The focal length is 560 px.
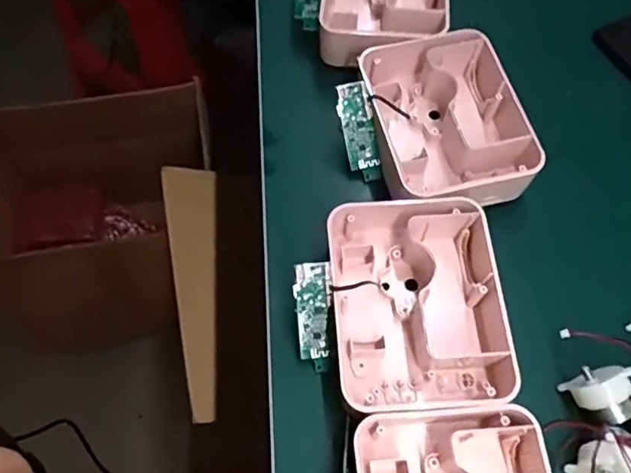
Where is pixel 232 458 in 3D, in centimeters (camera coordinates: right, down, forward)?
(-14.1, 37.5, 93.5)

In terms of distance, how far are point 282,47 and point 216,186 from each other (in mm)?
368

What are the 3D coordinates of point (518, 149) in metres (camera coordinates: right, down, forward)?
(0.140, -0.060, 0.389)

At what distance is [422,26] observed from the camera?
42.9 cm

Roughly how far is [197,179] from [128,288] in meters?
0.20

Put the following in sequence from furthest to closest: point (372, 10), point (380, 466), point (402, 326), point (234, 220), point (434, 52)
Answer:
1. point (234, 220)
2. point (372, 10)
3. point (434, 52)
4. point (402, 326)
5. point (380, 466)

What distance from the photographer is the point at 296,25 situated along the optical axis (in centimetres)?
45.2

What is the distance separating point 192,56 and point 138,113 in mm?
343

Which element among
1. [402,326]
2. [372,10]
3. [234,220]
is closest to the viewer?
[402,326]

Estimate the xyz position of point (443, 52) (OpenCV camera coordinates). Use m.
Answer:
(0.094, -0.135, 0.410)

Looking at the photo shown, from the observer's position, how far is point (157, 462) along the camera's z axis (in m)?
0.93

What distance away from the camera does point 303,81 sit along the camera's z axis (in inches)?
17.17

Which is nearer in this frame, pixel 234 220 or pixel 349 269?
pixel 349 269

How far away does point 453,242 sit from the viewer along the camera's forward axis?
0.38 meters

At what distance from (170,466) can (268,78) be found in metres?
0.74

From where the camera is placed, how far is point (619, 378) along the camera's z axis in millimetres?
318

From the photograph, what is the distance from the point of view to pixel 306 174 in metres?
0.41

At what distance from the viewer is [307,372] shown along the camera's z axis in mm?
348

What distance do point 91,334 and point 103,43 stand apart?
74.4 cm

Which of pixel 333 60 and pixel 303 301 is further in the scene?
pixel 333 60

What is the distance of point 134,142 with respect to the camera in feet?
3.22

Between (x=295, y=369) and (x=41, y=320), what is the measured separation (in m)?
0.63
